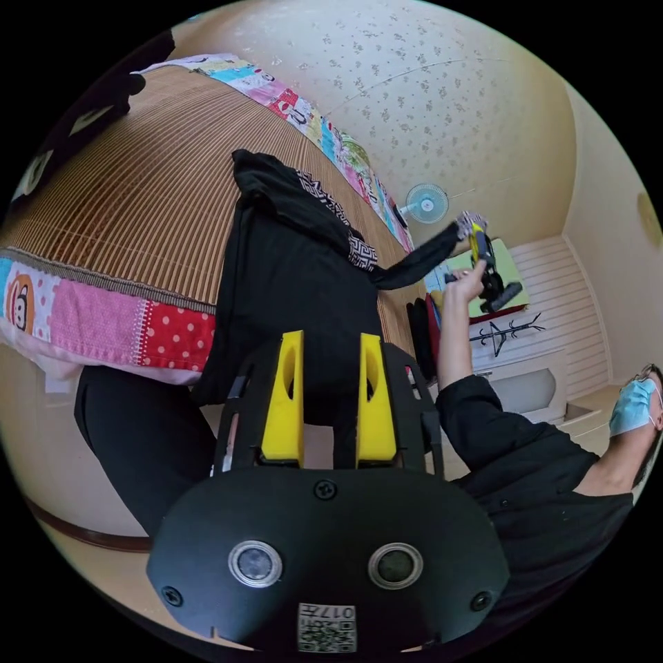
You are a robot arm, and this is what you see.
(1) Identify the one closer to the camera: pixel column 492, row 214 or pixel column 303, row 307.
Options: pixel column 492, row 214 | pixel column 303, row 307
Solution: pixel column 303, row 307
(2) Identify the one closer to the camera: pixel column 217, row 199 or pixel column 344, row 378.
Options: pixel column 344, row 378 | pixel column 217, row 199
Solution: pixel column 217, row 199
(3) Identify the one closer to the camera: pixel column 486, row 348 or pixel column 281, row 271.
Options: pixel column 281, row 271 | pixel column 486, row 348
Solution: pixel column 281, row 271
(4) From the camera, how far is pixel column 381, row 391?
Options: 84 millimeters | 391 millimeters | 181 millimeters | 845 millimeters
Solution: 84 millimeters
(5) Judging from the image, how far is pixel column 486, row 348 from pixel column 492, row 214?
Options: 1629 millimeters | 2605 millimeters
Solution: 1629 millimeters
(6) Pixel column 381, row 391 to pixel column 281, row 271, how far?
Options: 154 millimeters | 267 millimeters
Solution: 267 millimeters
